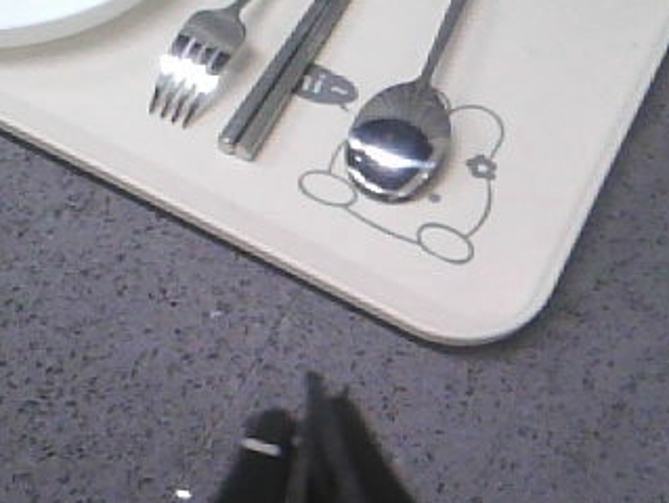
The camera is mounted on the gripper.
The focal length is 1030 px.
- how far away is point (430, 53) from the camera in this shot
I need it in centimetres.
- The camera is 40.1 centimetres from point (430, 53).
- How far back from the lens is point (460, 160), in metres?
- The camera is 0.385 metres from point (460, 160).
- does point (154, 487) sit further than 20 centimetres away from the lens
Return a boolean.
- true
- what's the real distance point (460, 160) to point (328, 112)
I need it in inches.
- They're about 2.1 inches apart.
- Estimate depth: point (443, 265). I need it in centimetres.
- Its depth is about 35.9 centimetres.
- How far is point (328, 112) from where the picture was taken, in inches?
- Maybe 15.4 inches.
